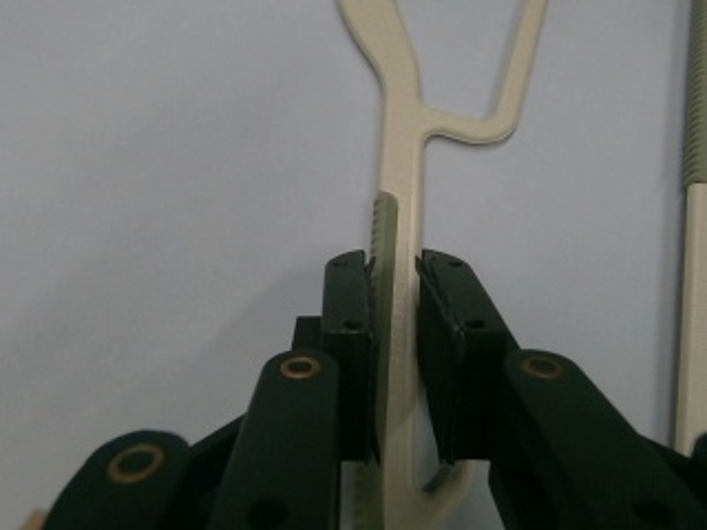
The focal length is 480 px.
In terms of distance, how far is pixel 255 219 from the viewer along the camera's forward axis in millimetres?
119

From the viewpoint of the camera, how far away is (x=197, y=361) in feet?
0.347

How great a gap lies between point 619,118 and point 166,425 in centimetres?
13.9

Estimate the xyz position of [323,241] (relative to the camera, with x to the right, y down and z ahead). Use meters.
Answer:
(-0.007, -0.006, 0.117)

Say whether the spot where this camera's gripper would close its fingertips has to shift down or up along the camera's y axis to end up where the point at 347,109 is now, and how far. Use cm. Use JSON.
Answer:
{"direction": "up", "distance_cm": 4.9}

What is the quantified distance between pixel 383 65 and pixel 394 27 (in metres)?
0.015

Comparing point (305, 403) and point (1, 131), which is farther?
point (1, 131)

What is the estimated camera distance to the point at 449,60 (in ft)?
0.453

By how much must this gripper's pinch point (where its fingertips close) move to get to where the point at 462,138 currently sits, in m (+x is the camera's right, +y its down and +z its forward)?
(0.021, -0.040, 0.014)

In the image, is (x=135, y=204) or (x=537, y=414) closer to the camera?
(x=537, y=414)

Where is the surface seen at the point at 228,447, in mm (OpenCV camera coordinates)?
(-18, 26, 67)

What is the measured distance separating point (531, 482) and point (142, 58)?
144 millimetres

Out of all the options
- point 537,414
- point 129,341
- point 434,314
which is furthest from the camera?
point 129,341

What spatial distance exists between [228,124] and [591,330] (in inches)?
4.13

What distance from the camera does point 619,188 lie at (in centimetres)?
12.3

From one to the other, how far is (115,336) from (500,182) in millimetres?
101

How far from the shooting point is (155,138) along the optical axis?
0.128 metres

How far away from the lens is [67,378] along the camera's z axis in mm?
104

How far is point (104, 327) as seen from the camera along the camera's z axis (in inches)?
4.26

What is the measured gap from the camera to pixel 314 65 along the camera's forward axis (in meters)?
0.138

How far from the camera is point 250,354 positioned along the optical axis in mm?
107

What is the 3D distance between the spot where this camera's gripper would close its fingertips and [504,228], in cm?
3.3

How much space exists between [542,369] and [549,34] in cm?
11.6

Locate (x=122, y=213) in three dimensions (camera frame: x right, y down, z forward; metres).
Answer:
(-0.058, -0.013, 0.119)

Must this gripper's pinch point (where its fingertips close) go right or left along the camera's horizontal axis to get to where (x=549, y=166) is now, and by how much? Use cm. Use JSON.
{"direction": "right", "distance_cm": 4.3}

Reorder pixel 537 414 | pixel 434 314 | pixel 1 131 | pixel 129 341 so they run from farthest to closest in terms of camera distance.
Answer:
pixel 1 131 > pixel 129 341 > pixel 434 314 > pixel 537 414

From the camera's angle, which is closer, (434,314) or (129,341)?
(434,314)
